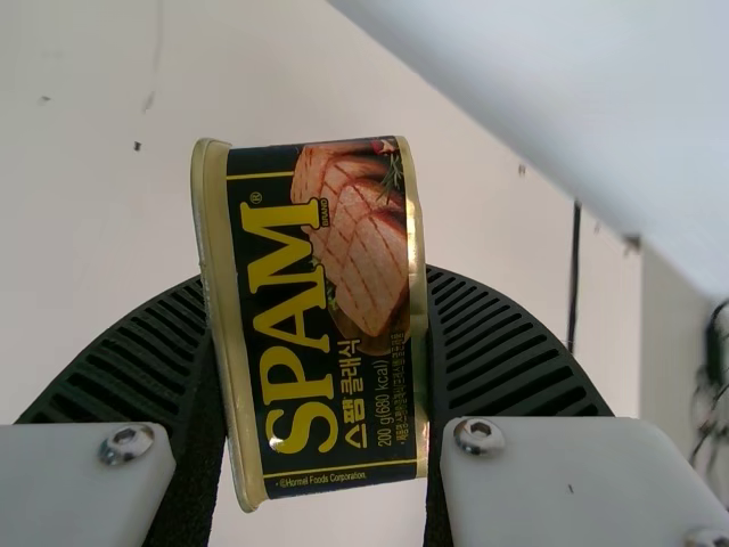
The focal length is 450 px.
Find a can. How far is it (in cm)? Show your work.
Pixel: (310, 228)
Endpoints: (298, 145), (344, 487)
Span in the image = sqrt((344 - 298)^2 + (487 - 145)^2) = 345 px
Real span: about 7.8 cm
Distance = focal length * real span / span in the image = 450 * 7.8 / 345 = 10.2 cm
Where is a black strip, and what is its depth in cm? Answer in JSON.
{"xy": [578, 205], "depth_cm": 75.6}
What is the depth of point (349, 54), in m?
0.459
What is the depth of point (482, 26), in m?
0.502
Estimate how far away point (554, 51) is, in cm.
52.1
